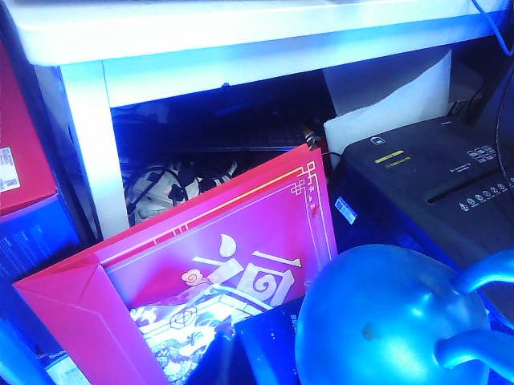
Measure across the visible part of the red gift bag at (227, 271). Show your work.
True size ≈ 39.6 cm
Edges: (65, 349), (331, 222)
Apparent size = √((331 − 65)² + (349 − 222)²) = 295 px
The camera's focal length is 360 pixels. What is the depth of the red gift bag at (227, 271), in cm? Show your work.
Depth = focal length × true size ÷ apparent size = 360 × 39.6 ÷ 295 = 48.3 cm
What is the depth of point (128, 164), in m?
0.718
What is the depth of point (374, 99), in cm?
72.4
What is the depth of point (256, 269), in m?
0.539
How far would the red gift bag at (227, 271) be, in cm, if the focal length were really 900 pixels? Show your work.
Depth = focal length × true size ÷ apparent size = 900 × 39.6 ÷ 295 = 120.8 cm
